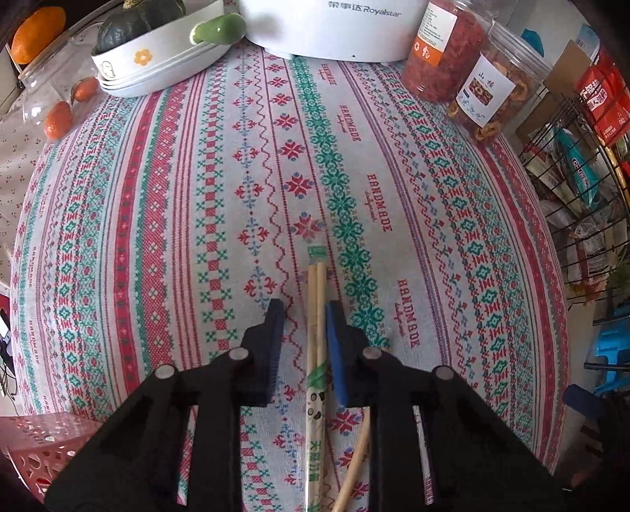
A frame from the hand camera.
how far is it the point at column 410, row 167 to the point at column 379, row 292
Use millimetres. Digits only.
93
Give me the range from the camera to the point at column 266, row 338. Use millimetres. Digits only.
89
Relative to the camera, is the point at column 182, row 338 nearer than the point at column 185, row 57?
Yep
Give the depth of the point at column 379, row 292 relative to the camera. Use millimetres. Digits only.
129
